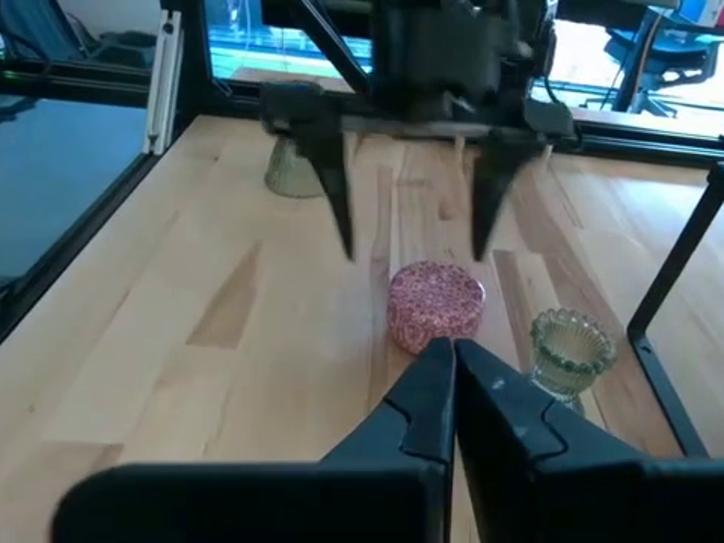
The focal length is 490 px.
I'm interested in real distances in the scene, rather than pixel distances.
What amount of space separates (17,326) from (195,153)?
0.248 metres

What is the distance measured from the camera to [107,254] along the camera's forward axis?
0.375 meters

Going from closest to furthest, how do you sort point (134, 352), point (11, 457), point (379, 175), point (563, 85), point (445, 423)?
point (445, 423) → point (11, 457) → point (134, 352) → point (379, 175) → point (563, 85)

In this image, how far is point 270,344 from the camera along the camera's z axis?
0.315 m

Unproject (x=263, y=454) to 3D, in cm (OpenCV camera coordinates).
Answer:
(-5.0, 9.4, 25.6)

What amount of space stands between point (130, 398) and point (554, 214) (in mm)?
385

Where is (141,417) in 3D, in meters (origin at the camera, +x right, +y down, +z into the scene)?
(-0.116, 0.077, 0.271)

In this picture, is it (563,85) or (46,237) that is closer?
(46,237)

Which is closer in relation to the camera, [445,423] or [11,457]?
[445,423]

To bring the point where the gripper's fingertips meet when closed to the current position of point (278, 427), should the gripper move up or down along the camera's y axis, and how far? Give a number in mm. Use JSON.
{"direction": "down", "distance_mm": 65}

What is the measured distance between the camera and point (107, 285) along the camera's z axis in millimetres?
349

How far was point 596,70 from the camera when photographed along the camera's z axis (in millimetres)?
2982

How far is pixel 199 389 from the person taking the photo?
28.6 centimetres

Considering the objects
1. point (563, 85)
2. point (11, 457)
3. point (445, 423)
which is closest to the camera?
point (445, 423)

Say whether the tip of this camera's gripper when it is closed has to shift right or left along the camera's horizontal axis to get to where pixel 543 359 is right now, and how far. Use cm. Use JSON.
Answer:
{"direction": "right", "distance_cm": 5.7}

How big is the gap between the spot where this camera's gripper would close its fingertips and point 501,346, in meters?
0.230

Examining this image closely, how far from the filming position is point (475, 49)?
22.5cm

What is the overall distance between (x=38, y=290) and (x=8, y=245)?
69mm

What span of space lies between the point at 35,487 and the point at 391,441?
0.248m

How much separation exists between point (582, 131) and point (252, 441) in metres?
0.558

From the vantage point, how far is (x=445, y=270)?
12.87 inches

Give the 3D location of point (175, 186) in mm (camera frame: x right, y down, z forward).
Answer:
(-165, -76, 454)

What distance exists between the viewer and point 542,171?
0.534 meters

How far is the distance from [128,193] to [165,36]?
0.185 meters

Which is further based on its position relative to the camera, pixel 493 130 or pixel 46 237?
pixel 46 237

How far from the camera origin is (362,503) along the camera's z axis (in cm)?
3.5

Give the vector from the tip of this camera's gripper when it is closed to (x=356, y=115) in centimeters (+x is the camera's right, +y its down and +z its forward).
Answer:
(-2.4, -10.8, 17.4)
